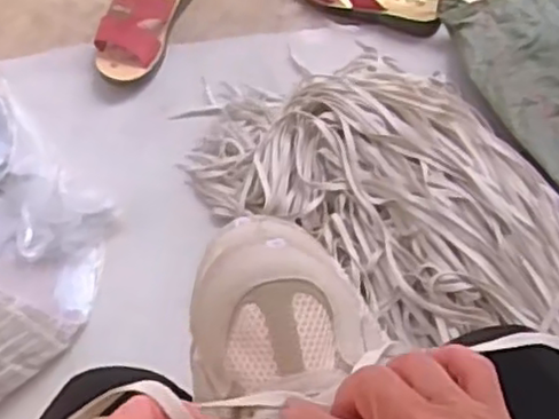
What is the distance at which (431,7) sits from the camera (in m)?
1.033

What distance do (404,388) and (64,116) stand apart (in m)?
0.787

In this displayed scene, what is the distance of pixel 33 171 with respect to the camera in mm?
894

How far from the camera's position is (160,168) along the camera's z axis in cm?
100.3

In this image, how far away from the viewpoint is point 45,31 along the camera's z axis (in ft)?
3.703

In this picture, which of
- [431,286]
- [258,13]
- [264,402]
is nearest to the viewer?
[264,402]

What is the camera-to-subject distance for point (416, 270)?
0.825m

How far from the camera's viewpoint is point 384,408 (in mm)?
339

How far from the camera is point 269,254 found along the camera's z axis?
410 millimetres

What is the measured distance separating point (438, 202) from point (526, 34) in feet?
1.030

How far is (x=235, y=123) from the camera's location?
39.14 inches

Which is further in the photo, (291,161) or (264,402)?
(291,161)

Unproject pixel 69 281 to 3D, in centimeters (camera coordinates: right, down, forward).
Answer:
(-23.8, 8.1, 88.9)

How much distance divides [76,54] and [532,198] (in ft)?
2.044

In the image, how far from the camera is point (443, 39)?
105.9 cm

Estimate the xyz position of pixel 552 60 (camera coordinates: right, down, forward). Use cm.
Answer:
(36.4, -19.9, 103.8)

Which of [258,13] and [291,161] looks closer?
[291,161]

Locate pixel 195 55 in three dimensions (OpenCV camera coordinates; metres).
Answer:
(-0.115, -0.211, 1.067)

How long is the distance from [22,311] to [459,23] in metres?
0.658

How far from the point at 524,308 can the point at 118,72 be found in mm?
589

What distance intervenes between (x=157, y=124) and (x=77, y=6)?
26.7cm

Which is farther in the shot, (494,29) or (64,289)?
(494,29)

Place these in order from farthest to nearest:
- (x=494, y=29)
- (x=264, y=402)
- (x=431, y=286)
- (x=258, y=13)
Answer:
(x=258, y=13)
(x=494, y=29)
(x=431, y=286)
(x=264, y=402)
